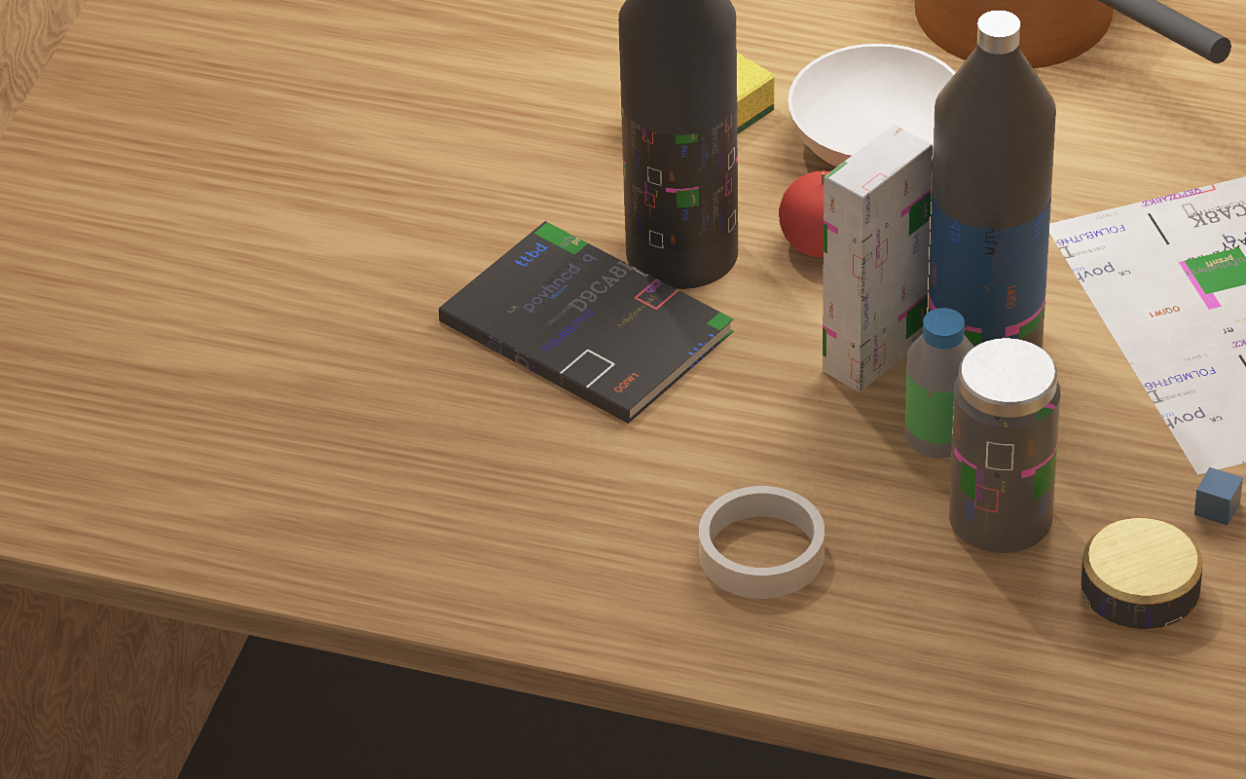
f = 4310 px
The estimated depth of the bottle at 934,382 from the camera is 10.3ft.
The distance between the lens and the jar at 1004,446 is 10.0ft.
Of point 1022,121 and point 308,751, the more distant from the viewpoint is point 308,751.
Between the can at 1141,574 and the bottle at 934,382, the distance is 0.7ft.
